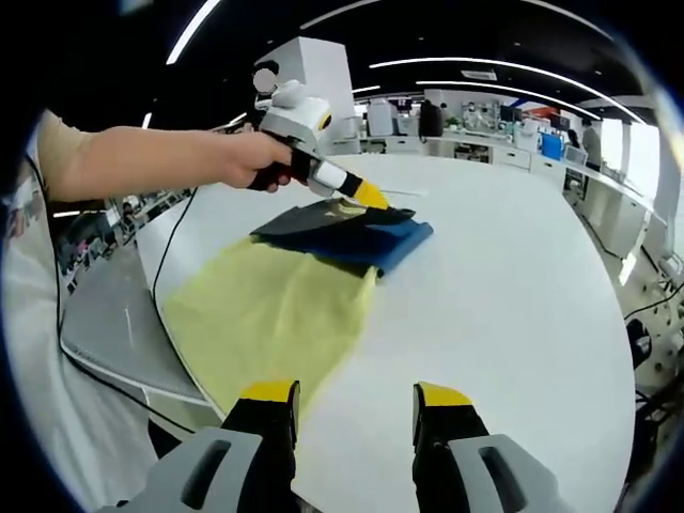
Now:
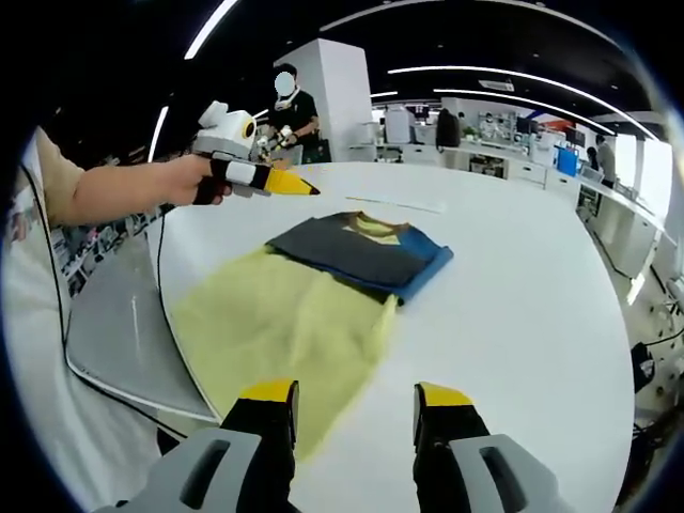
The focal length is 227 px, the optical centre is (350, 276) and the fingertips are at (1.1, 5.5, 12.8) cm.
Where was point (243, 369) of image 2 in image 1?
[231, 351]
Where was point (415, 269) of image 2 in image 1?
[394, 244]
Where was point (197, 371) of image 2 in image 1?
[188, 358]
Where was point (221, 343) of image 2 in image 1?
[211, 329]
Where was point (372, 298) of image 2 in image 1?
[352, 274]
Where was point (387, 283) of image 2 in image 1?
[367, 257]
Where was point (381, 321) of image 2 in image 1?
[360, 293]
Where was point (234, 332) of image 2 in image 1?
[223, 318]
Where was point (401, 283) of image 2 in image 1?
[380, 256]
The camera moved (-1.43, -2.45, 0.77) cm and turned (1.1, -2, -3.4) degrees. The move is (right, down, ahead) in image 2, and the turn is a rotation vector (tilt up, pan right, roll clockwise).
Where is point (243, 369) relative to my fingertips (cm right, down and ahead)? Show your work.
In image 1: (231, 351)
Lens distortion: too large to triangulate
Depth by eye ~ 21.9 cm
Right of the camera ~ -12.1 cm
Down from the camera ~ 10.4 cm
Offset = (right, down, depth) - fingertips = (-12.1, 10.4, 21.9) - (1.1, 5.5, 12.8) = (-13.2, 4.9, 9.1) cm
Between the fingers? no
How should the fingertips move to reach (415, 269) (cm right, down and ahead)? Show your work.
In image 1: (394, 244)
Lens distortion: small
Without the rotation = (394, 244) rotated by (-1.1, 2, 3.4) degrees = (404, 251)
Shift in y = 251 - 269 = -18 px
Pixels from centre = 251 - 276 = -25 px
Depth = (focal length * move down - pixels from centre * move ahead) / shift = (227 * (-2.45) - (-25) * 0.77) / (-18) = (-556.15 - (-19.25)) / (-18) = -536.9 / (-18) = 29.8 cm
Right of the camera ~ 8.7 cm
Down from the camera ~ -0.9 cm
Offset = (right, down, depth) - fingertips = (8.7, -0.9, 29.8) - (1.1, 5.5, 12.8) = (7.6, -6.4, 17.0) cm
Between the fingers? no
